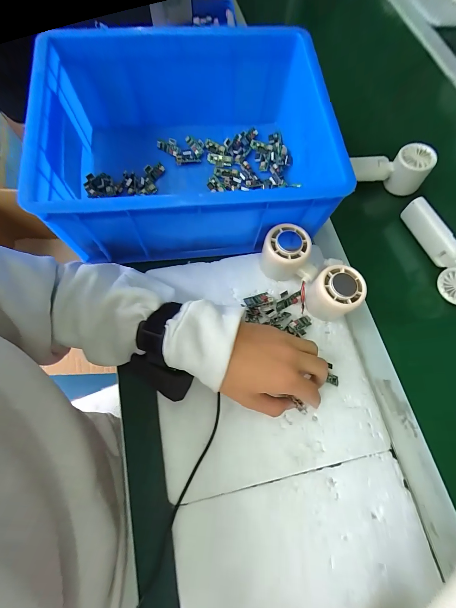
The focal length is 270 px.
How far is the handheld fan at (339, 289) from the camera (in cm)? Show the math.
Endpoints: (305, 293), (366, 293)
True span ~ 7.6 cm
Span in pixels = 366 - 305 = 61 px
Distance from the camera = focal length * true span / span in pixels = 270 * 7.6 / 61 = 33.6 cm
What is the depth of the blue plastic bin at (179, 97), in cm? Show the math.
Endpoints: (18, 173), (354, 173)
True span ~ 46.2 cm
Span in pixels = 354 - 18 = 336 px
Distance from the camera = focal length * true span / span in pixels = 270 * 46.2 / 336 = 37.1 cm
